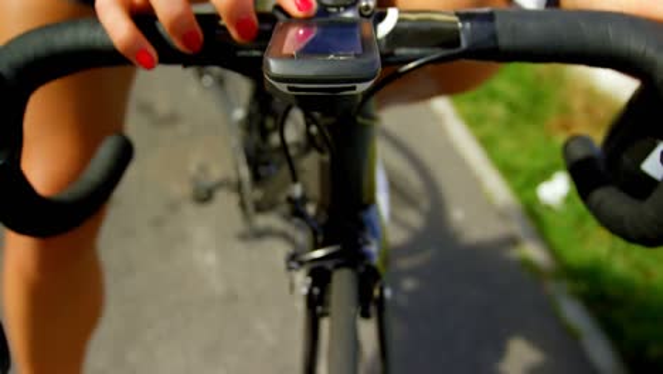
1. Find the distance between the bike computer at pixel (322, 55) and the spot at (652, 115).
Roughly 204 mm.
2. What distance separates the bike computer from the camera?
Roughly 507 mm.
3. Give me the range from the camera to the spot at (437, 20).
Roughly 554 mm.
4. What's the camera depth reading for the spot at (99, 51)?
Roughly 566 mm.
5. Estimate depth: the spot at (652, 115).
Roughly 592 mm.
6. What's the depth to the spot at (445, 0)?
Roughly 632 mm.
